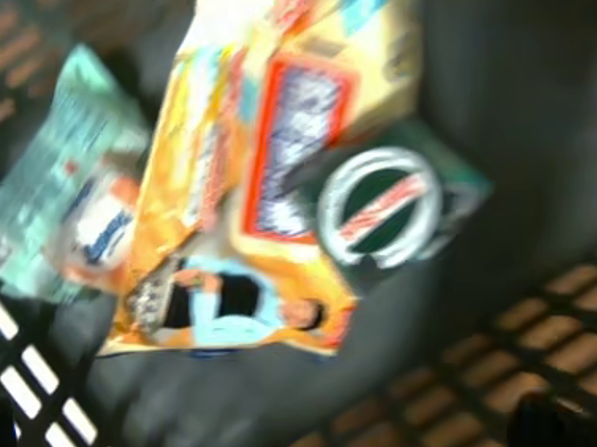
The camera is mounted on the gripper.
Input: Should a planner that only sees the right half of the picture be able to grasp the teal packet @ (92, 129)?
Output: no
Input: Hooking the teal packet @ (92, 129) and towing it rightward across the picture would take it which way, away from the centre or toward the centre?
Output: toward the centre
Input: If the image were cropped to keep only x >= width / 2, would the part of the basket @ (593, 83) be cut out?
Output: no
